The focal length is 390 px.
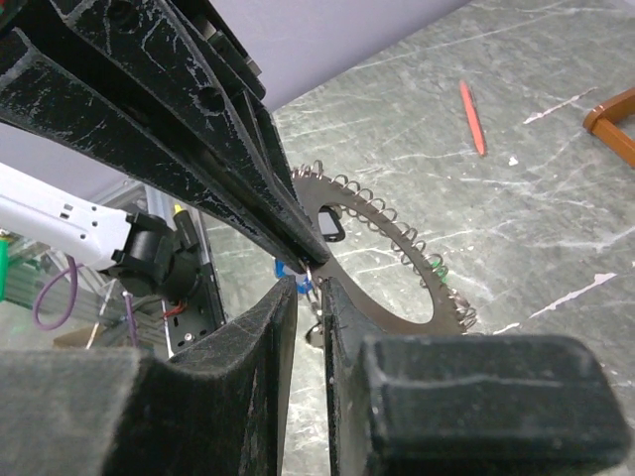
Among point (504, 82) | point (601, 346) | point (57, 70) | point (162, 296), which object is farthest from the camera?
point (504, 82)

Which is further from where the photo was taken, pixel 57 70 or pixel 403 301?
pixel 403 301

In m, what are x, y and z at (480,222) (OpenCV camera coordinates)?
(0.194, -0.016, 0.483)

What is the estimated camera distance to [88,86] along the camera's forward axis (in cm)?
10.8

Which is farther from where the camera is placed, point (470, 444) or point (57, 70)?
point (57, 70)

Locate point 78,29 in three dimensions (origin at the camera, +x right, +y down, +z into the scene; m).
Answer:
(-0.060, -0.050, 0.094)

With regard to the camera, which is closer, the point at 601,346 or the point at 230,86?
the point at 230,86

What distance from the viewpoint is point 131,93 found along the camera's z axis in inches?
4.82

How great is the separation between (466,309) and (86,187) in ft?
2.450

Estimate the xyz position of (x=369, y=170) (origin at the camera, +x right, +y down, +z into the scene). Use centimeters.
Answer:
(6.6, -9.6, 57.5)

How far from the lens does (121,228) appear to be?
442 millimetres

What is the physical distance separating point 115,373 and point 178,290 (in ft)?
1.753

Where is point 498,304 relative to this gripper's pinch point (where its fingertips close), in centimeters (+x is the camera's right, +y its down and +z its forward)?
(19.7, 6.1, 28.4)

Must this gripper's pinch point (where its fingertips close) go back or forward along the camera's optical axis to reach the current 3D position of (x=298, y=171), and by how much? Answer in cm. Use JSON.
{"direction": "forward", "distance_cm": 8.9}

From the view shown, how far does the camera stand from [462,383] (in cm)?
3.2

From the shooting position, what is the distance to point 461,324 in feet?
0.748

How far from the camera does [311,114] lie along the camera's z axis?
2.196 ft

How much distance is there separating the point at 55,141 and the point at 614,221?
0.517 metres

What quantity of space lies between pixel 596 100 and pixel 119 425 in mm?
641

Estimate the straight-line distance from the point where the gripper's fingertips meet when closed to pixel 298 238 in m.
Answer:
0.020

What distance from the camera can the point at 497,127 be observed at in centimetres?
53.9

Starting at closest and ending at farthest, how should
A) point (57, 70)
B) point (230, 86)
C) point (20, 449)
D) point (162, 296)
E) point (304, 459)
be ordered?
1. point (20, 449)
2. point (57, 70)
3. point (230, 86)
4. point (304, 459)
5. point (162, 296)

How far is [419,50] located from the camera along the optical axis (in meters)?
0.658

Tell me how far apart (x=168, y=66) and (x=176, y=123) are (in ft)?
0.081

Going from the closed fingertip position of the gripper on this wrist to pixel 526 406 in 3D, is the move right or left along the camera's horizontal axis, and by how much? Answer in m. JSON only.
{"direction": "right", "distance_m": 0.019}

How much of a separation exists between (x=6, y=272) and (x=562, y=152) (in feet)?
3.108

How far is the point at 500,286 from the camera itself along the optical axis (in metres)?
0.442
